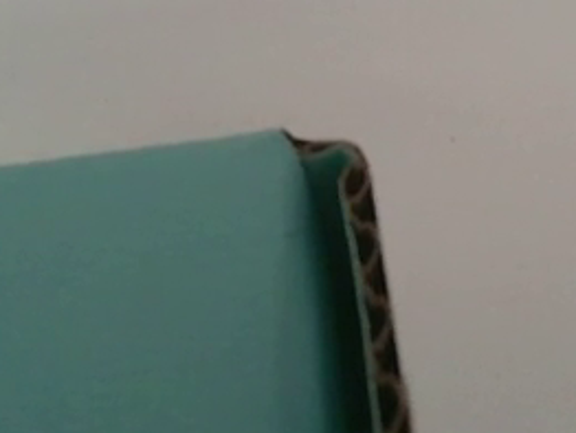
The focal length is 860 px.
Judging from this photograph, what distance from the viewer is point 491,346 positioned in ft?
0.727

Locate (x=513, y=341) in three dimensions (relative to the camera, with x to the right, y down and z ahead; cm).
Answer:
(5.9, 3.3, 22.1)

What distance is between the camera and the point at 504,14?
0.872 feet

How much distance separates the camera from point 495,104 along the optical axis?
0.826ft

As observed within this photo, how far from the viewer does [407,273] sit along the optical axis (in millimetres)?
232

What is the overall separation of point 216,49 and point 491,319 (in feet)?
0.389

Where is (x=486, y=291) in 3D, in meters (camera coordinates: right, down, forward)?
(0.054, 0.020, 0.228)

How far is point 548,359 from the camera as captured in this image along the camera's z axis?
21.8 centimetres

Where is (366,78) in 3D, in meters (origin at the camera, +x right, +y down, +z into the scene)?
(0.024, -0.042, 0.260)

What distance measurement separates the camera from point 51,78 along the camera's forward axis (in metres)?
0.271

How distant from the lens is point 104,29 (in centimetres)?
27.7

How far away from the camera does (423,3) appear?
0.270m

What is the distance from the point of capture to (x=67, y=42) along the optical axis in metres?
0.276

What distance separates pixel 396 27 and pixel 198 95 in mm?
65

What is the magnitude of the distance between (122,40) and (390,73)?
0.084 m
